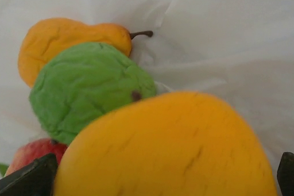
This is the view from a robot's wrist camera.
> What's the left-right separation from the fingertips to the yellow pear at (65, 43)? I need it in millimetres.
63 mm left
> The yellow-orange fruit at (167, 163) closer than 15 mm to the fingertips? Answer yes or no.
no
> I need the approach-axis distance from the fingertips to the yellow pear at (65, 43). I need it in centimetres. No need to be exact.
6 cm
